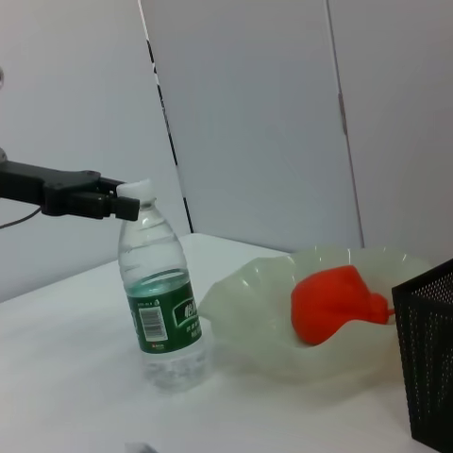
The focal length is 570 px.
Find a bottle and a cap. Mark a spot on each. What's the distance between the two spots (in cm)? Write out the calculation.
Bottle: at (152, 261), depth ~ 49.3 cm
Cap: at (140, 191), depth ~ 48.6 cm
Offset across the image ~ 6.2 cm
Depth offset = 49.3 - 48.6 = 0.7 cm
Distance = sqrt(offset across the image**2 + depth offset**2) = sqrt(6.2**2 + 0.7**2) = 6.2 cm
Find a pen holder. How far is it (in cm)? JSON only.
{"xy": [442, 304], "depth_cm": 33.0}
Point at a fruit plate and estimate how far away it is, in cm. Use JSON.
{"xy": [246, 306], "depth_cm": 58.9}
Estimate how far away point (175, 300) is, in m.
0.50
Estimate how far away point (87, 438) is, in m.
0.47
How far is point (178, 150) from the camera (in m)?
0.98
